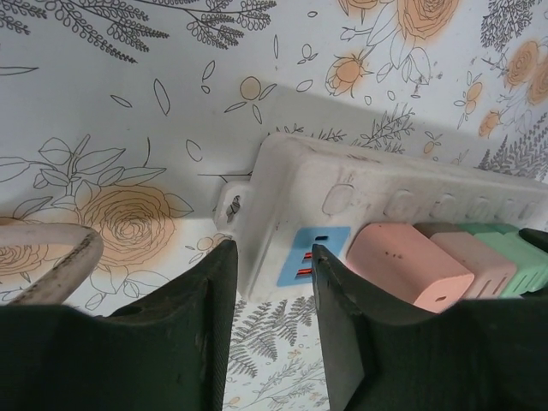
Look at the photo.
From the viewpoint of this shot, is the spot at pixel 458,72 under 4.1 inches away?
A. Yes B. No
B
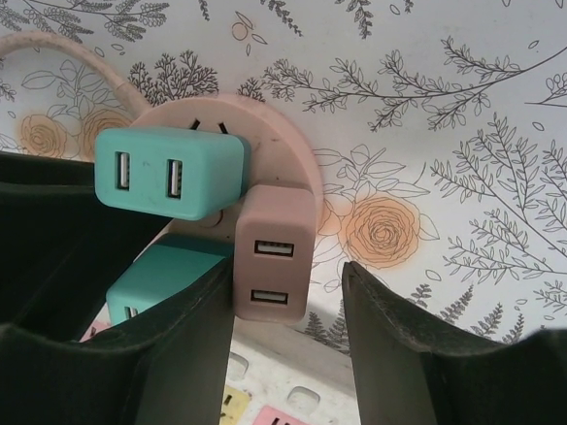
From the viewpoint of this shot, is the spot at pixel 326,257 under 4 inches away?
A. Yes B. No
B
